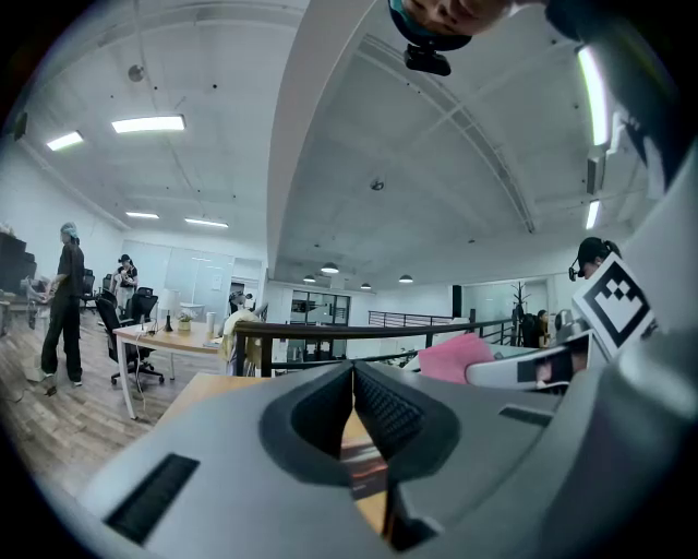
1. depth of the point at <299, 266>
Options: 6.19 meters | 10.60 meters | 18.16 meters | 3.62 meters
6.19 meters
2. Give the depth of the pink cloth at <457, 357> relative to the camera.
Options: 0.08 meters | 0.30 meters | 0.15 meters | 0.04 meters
0.15 meters
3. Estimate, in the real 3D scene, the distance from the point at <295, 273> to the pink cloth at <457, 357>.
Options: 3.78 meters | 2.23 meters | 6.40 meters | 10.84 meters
6.40 meters
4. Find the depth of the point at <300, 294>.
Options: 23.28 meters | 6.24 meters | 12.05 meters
6.24 meters
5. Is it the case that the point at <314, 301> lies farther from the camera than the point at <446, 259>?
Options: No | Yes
Yes
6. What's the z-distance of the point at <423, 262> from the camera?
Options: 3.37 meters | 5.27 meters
5.27 meters
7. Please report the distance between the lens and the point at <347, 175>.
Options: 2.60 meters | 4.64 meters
2.60 meters
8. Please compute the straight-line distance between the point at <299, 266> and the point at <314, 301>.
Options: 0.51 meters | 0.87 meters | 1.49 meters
1.49 meters
